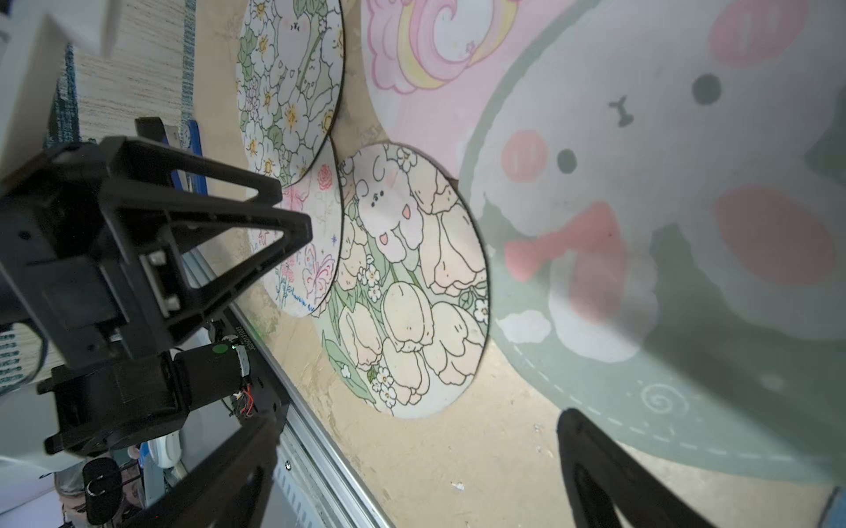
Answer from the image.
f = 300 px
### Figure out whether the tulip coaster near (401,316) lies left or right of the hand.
left

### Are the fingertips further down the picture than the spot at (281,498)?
no

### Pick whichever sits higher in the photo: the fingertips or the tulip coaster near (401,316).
the tulip coaster near (401,316)

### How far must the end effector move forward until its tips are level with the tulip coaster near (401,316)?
10.6 cm

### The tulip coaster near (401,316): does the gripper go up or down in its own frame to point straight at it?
down

